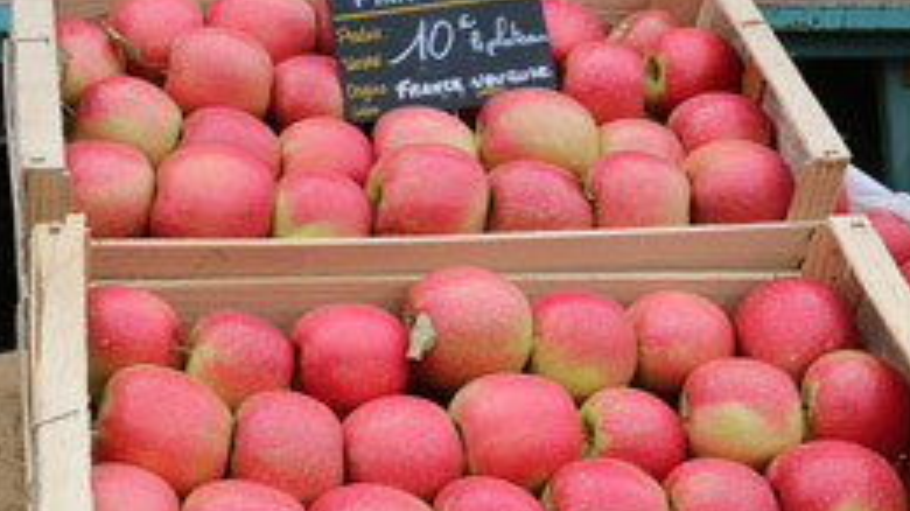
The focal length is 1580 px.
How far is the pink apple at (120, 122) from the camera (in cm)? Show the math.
Edge pixels: (77, 102), (181, 134)
Actual size ≈ 11.6 cm
Apparent size = √((181 - 77)² + (134 - 102)²) = 109 px
Distance = focal length × actual size / apparent size = 1580 × 11.6 / 109 = 168.1 cm
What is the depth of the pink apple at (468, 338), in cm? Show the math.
Edge pixels: (405, 315), (532, 315)
Actual size ≈ 11.6 cm
Apparent size = 532 - 405 = 127 px
Distance = focal length × actual size / apparent size = 1580 × 11.6 / 127 = 144.3 cm
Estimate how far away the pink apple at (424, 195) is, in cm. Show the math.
Edge pixels: (374, 186), (488, 186)
Actual size ≈ 11.8 cm
Apparent size = 488 - 374 = 114 px
Distance = focal length × actual size / apparent size = 1580 × 11.8 / 114 = 163.5 cm
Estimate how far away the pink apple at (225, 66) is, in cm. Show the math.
Edge pixels: (166, 71), (274, 71)
Actual size ≈ 12.2 cm
Apparent size = 274 - 166 = 108 px
Distance = focal length × actual size / apparent size = 1580 × 12.2 / 108 = 178.5 cm
